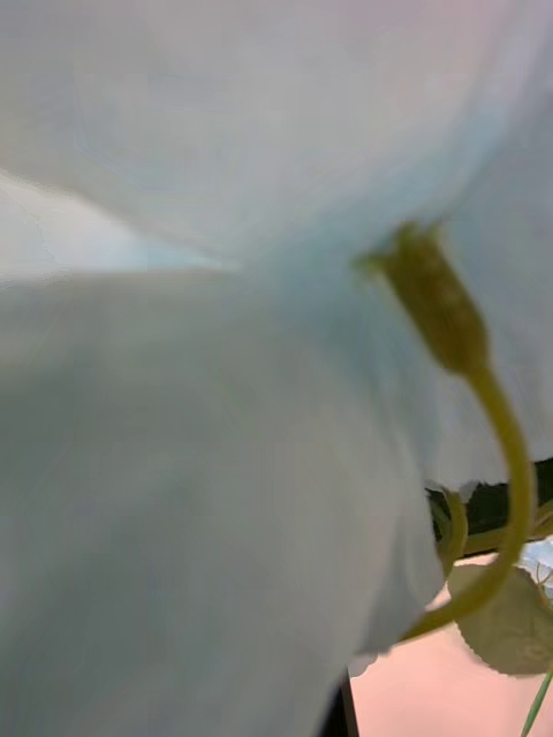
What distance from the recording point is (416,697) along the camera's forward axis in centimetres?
39.9

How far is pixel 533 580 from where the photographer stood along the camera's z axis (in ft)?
1.299

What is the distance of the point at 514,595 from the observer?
396 mm

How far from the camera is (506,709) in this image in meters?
0.349

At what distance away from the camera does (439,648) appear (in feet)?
1.372

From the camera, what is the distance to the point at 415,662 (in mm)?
423

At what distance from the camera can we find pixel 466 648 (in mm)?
403

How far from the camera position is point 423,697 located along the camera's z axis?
0.395m

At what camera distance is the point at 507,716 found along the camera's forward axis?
34.5 centimetres
